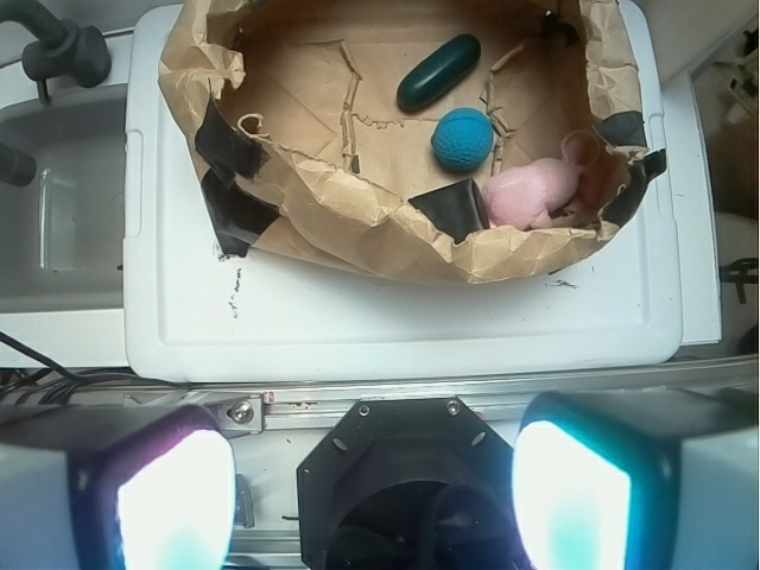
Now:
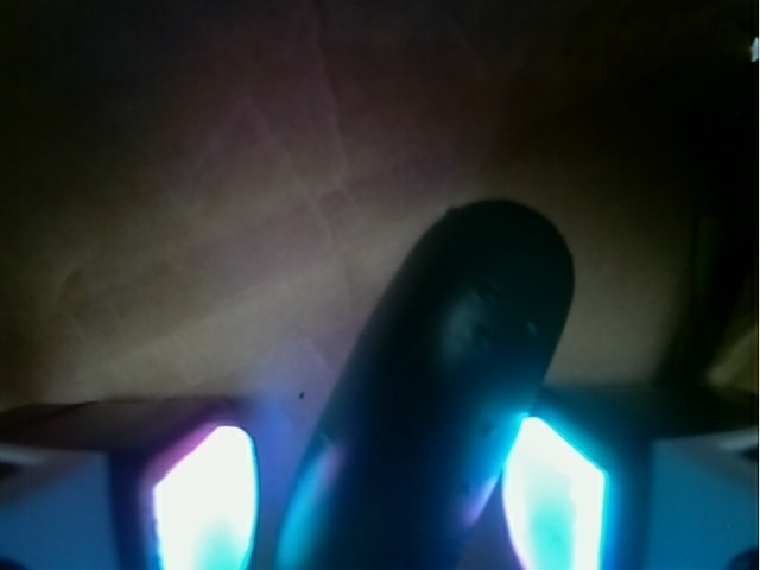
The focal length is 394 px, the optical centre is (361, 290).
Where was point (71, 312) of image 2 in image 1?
[365, 17]
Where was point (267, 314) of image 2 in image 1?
[403, 34]
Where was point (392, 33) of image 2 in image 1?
out of view
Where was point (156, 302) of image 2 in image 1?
[382, 22]
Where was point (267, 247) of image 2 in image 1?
[409, 21]
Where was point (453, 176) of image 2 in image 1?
[451, 22]
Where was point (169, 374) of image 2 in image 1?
[377, 38]
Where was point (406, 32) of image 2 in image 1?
out of view
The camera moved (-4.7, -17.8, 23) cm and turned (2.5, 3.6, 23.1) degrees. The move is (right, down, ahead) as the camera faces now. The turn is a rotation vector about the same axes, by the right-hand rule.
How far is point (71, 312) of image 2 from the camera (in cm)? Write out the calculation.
Match in image 1: (365, 17)
Lens distortion: too large to triangulate
Depth by eye ≈ 6.0 cm
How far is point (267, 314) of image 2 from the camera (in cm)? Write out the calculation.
Match in image 1: (403, 34)
Lens distortion: too large to triangulate
Depth by eye ≈ 6.4 cm
